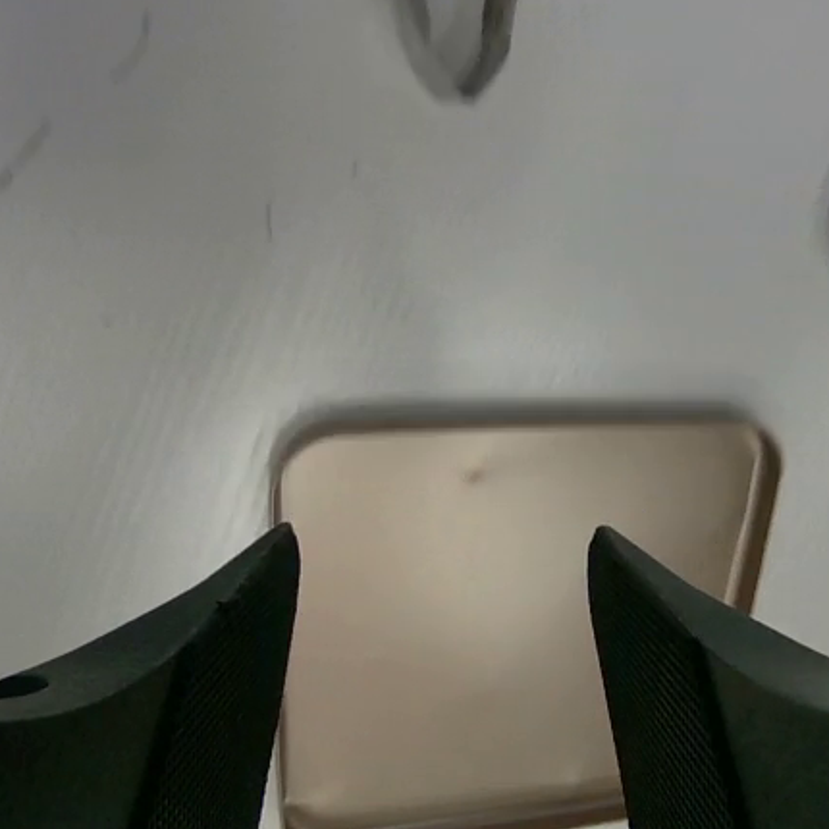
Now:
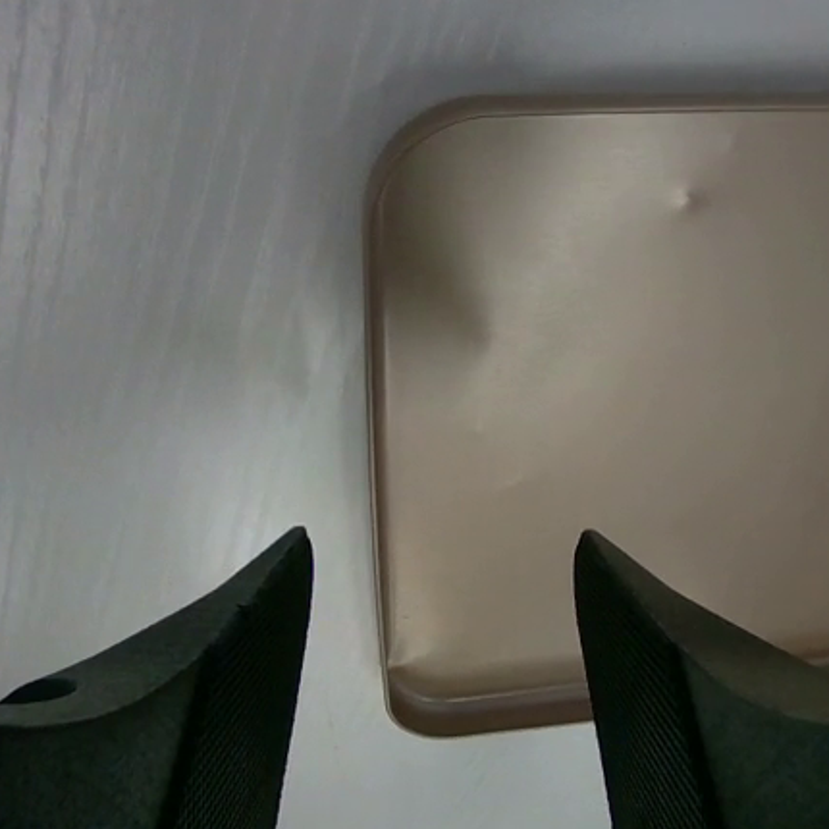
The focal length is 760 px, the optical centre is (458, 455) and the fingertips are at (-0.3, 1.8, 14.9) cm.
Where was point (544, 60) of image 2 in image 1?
[377, 403]
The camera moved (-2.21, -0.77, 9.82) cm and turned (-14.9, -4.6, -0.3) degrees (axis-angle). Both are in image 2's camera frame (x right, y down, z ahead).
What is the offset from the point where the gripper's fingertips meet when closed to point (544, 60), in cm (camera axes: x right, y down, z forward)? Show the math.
In image 1: (377, 403)
Lens distortion: small
Without the rotation = (377, 403) rotated by (14.9, 4.6, 0.3) degrees = (437, 197)
Disparity in y = 197 - 60 = 137 px
Pixels from centre = 197 - 455 = -258 px
Depth = (focal length × move down - pixels from centre × move ahead) / disparity = (760 × (-0.77) - (-258) × 9.82) / 137 = (-585.2 - (-2533.56)) / 137 = 1948.36 / 137 = 14.2 cm
Right of the camera = (x - centre x) × depth / focal length = (544 - 458) × 14.2 / 760 = 1.6 cm
Down from the camera = (y - centre y) × depth / focal length = (60 - 455) × 14.2 / 760 = -7.4 cm
Offset = (right, down, depth) - fingertips = (1.6, -7.4, 14.2) - (-0.3, 1.8, 14.9) = (1.9, -9.2, -0.7) cm
Is that point where the fingertips would close? no
